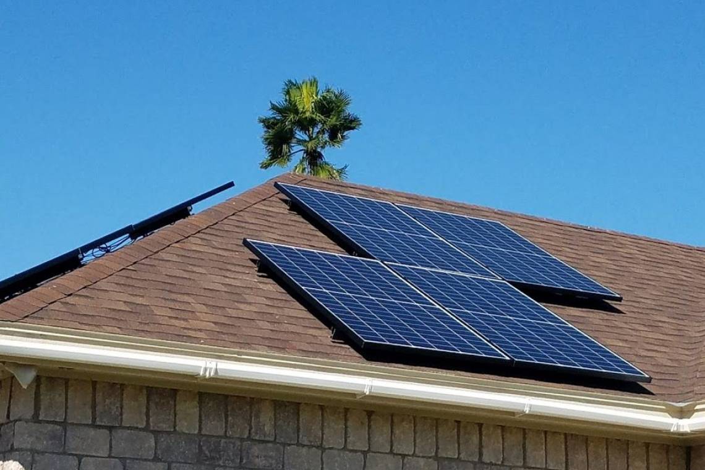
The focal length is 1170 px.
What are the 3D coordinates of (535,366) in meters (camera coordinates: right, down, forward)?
(1.70, 1.22, 10.92)

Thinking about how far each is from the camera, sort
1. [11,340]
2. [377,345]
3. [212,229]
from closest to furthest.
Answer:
[11,340], [377,345], [212,229]

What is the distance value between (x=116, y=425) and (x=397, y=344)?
2.58m

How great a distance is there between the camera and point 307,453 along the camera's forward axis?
9734 mm

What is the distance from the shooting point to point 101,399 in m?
8.92

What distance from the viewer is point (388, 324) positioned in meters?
10.6

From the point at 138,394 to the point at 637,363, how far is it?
579cm

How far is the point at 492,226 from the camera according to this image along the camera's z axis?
15375 millimetres

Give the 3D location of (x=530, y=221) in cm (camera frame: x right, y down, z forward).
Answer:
(253, -19, 1661)

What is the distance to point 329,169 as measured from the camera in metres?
31.6

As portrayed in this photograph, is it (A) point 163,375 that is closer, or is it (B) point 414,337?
(A) point 163,375

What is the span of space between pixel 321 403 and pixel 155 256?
227cm

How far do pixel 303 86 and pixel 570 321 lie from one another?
20188 mm

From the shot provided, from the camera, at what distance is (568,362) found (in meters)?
11.2

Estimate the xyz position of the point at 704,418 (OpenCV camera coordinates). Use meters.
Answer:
(3.26, 1.71, 10.88)

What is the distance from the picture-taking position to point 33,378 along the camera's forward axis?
8.53 metres

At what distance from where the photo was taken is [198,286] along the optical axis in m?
10.6

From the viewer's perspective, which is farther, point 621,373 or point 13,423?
point 621,373

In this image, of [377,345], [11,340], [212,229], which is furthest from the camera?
[212,229]

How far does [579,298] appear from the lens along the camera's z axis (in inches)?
544

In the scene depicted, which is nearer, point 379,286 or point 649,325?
point 379,286

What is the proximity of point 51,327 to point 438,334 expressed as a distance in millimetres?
3747

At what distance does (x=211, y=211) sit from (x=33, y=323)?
4101 mm
